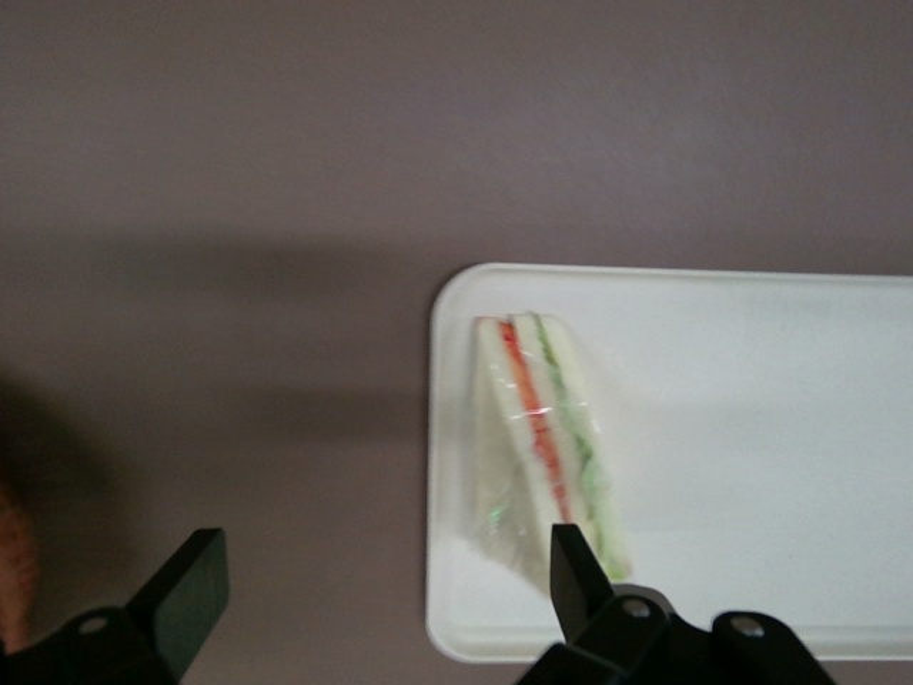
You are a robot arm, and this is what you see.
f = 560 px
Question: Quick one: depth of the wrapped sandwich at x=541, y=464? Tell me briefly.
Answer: 31.2cm from the camera.

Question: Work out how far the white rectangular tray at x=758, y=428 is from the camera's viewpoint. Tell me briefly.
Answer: About 34.5cm.

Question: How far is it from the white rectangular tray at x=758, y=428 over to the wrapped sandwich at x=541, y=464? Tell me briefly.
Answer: Looks like 14.5cm.

